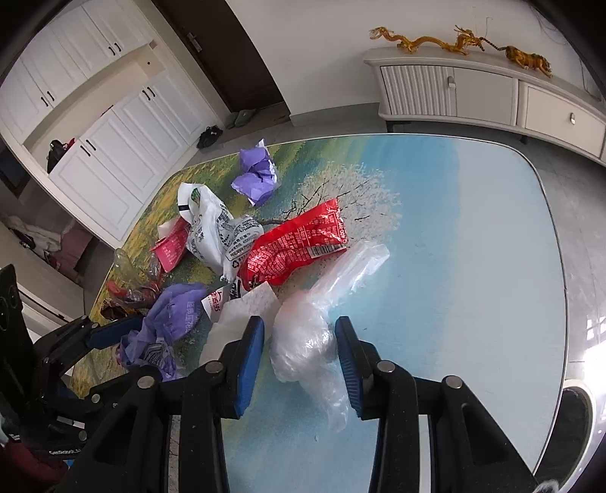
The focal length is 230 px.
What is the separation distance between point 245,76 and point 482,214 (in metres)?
2.259

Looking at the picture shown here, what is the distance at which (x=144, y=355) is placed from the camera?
129 millimetres

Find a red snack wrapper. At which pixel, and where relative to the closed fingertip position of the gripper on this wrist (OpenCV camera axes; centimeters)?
[295, 247], offset (-0.3, -4.7, 1.0)

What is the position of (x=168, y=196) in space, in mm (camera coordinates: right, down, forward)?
(-229, -119, 352)

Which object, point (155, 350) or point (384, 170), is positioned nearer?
point (155, 350)

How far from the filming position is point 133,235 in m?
0.347

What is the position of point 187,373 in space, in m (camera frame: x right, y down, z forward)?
(-0.088, 0.086, 0.154)

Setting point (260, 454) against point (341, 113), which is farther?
point (341, 113)

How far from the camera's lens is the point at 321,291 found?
11.5 cm

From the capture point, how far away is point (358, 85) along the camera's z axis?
36.47 inches

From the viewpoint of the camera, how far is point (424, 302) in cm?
11.6

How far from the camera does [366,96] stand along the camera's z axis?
3.187 ft

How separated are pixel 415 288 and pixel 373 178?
0.101m

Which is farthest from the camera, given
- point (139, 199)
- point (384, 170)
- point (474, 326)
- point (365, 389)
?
point (139, 199)

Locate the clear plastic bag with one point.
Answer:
(303, 341)

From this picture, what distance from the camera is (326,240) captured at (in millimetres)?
138

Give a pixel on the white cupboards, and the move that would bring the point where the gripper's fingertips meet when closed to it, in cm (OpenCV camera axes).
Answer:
(125, 152), offset (-135.2, -90.8, 115.2)

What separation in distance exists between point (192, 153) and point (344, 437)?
2343 mm

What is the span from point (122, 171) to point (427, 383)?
79.57 inches

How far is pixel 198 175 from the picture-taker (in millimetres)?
335

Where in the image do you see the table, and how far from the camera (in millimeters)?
[474,247], 116 millimeters
